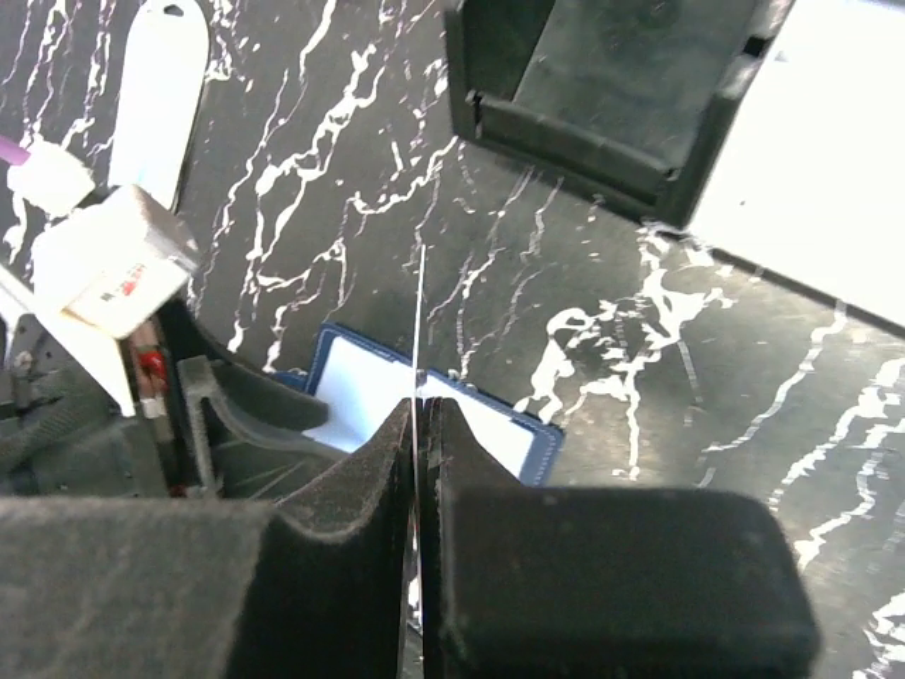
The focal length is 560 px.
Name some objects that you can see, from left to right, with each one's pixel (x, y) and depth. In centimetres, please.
white plastic strip: [167, 50], 38.3 cm
black plastic box: [634, 102], 26.3 cm

